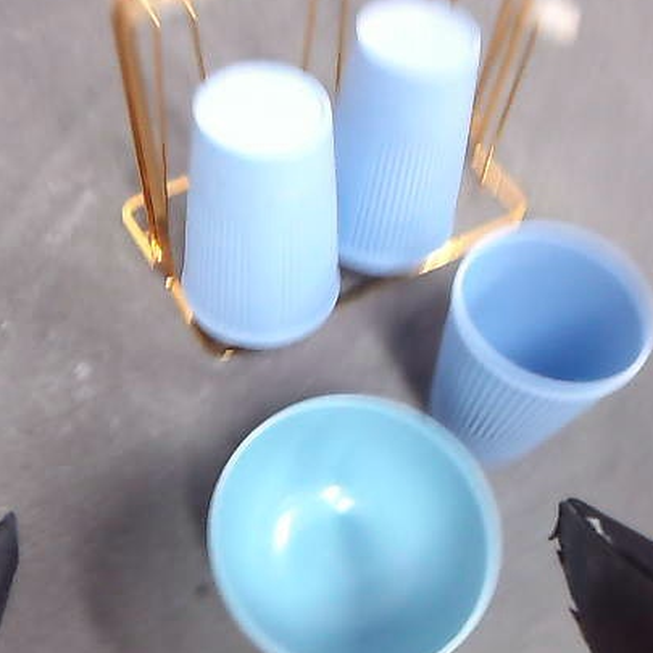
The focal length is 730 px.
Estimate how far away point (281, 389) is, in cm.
40.2
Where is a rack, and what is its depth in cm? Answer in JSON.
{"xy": [149, 141], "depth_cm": 35.2}
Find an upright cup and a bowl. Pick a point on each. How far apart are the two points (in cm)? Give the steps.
Upright cup: at (545, 337), depth ≈ 36.1 cm
Bowl: at (352, 534), depth ≈ 35.3 cm
Gap in the image plane ≈ 13.5 cm
Depth gap = 36.1 - 35.3 = 0.8 cm
Distance = √(gap in the image plane² + depth gap²) = √(13.5² + 0.8²) = 13.5 cm
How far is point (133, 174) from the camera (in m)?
0.479
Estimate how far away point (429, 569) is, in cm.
33.1
